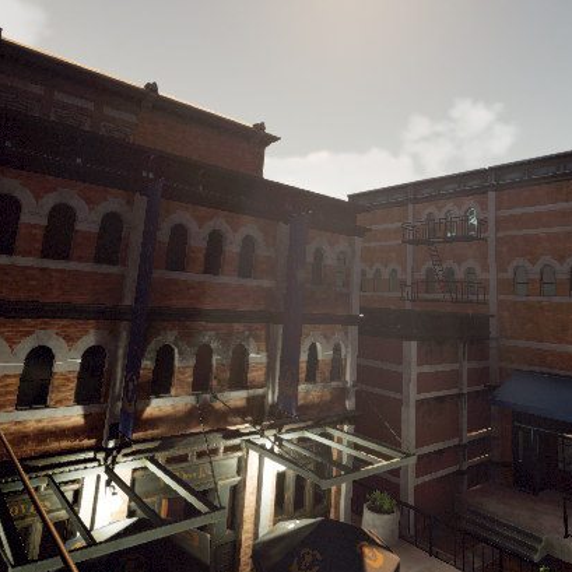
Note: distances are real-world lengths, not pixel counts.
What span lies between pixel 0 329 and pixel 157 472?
406cm

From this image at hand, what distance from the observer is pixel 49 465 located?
9.28 meters

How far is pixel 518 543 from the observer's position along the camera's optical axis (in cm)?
1367

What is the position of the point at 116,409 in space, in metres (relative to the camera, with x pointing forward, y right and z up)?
(9.89, -3.45, -2.44)

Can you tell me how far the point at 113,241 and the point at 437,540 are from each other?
1246 centimetres

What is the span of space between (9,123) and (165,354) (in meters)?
5.78

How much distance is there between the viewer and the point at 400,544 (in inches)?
542

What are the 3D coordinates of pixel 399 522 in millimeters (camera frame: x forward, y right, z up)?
(14633, 3509, -7056)

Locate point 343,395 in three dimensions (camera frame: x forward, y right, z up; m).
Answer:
(14.14, 1.79, -3.20)

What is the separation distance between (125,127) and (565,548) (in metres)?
19.5

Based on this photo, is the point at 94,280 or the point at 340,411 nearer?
the point at 94,280

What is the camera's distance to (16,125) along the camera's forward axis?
861 centimetres

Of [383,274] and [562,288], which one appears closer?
[562,288]

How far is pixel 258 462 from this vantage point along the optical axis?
12.3 m

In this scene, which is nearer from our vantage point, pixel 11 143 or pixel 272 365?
pixel 11 143

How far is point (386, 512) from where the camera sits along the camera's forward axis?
1382 centimetres

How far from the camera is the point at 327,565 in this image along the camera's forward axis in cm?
837

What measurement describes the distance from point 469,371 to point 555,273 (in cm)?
471

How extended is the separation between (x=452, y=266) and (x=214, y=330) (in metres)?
11.8

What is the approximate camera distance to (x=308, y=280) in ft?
43.4

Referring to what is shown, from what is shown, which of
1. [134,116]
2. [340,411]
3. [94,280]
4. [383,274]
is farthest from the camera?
[383,274]

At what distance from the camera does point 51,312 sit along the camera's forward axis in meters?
9.13

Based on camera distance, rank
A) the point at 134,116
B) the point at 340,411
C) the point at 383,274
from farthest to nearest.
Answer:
the point at 383,274, the point at 134,116, the point at 340,411
